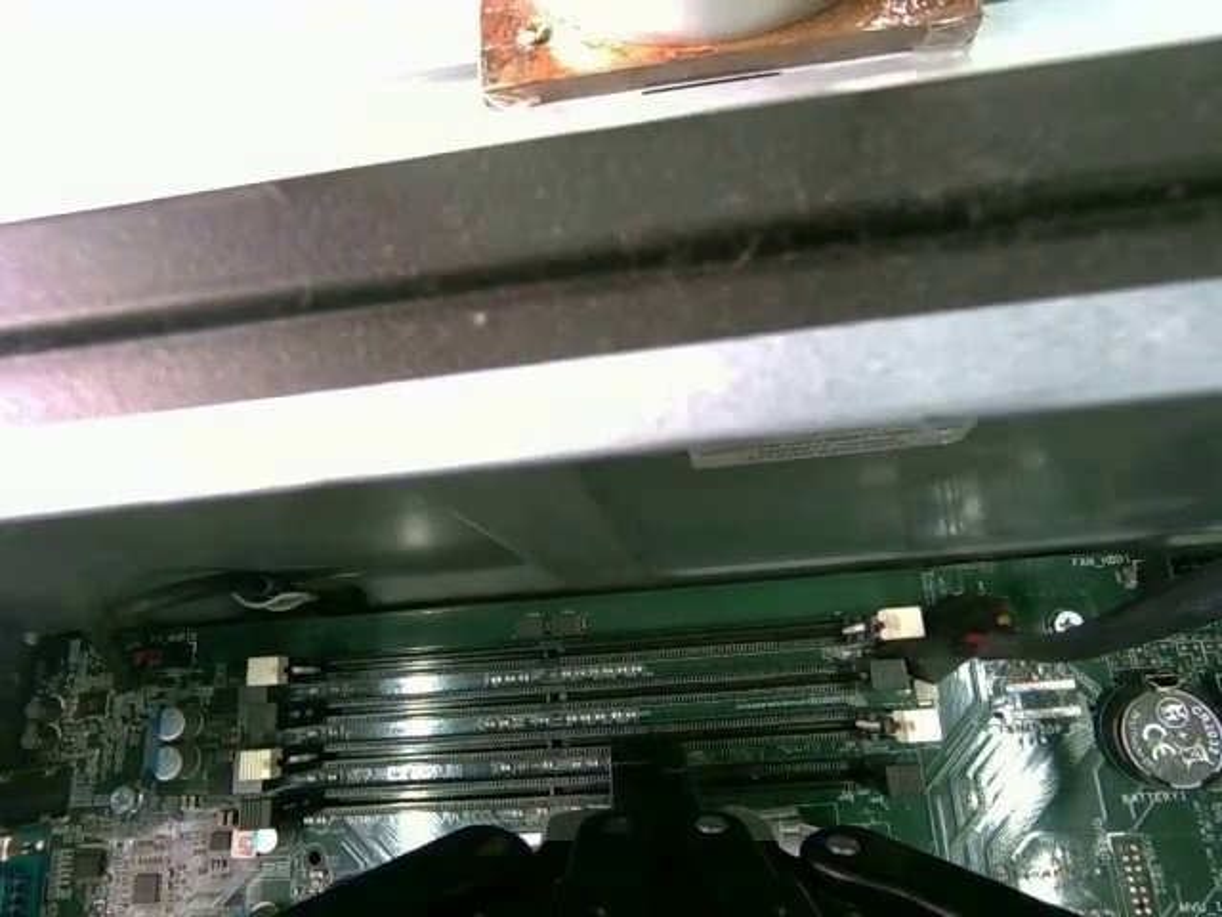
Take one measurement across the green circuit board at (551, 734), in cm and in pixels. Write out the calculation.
Physical span ≈ 25.6 cm
Edges: (41, 734), (1098, 734)
Apparent span = 1098 - 41 = 1057 px
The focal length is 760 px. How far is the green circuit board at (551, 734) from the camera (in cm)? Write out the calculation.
Distance = focal length × physical span / apparent span = 760 × 25.6 / 1057 = 18.4 cm
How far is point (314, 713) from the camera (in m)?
0.182
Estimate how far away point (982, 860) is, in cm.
16.0
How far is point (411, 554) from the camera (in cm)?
15.7
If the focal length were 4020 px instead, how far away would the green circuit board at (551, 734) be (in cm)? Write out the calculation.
Distance = focal length × physical span / apparent span = 4020 × 25.6 / 1057 = 97.4 cm
